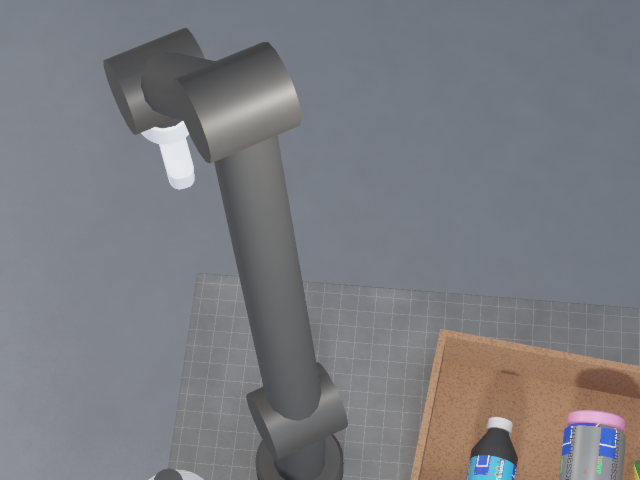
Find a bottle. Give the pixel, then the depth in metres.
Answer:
[494, 453], 1.888 metres

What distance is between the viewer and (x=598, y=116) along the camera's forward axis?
2925mm

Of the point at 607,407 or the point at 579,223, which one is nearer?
the point at 607,407

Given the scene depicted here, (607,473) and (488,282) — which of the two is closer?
(607,473)

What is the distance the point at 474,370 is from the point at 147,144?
108.7 cm

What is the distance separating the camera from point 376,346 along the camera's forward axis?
202.2 cm

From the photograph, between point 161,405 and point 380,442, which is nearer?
point 380,442

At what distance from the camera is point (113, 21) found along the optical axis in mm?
3039

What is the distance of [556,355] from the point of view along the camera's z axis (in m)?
1.931

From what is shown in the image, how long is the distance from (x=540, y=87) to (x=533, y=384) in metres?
1.079

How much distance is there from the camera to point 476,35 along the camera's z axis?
3.016 meters

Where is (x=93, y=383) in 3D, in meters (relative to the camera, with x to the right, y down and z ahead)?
(-0.377, 0.239, 2.676)

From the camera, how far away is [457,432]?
6.435 feet

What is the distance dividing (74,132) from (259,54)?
1.587 m

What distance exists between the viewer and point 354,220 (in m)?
2.824

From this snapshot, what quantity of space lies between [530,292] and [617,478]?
914 millimetres

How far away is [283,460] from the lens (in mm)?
1846

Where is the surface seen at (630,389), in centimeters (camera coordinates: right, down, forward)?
(37.9, 18.3, 196.3)
